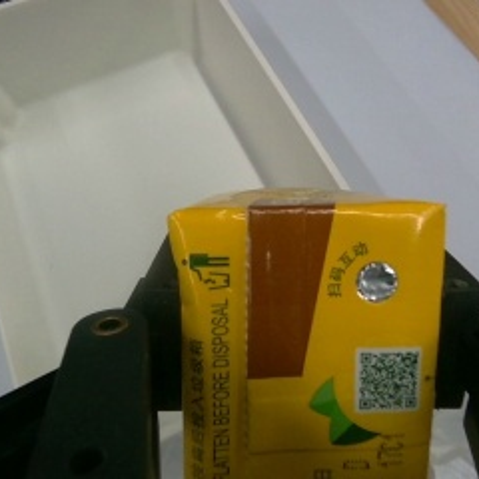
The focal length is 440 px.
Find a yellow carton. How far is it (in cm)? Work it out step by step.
Pixel: (312, 264)
Edge pixels: (184, 334), (438, 334)
Size in the image = 438 - 184 = 254 px
Physical size ~ 4.3 cm
Distance = focal length * physical size / size in the image = 440 * 4.3 / 254 = 7.4 cm
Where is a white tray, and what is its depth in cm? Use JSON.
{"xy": [120, 114], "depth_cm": 34.0}
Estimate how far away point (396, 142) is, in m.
0.33
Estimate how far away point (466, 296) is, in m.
0.08
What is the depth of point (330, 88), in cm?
35.3
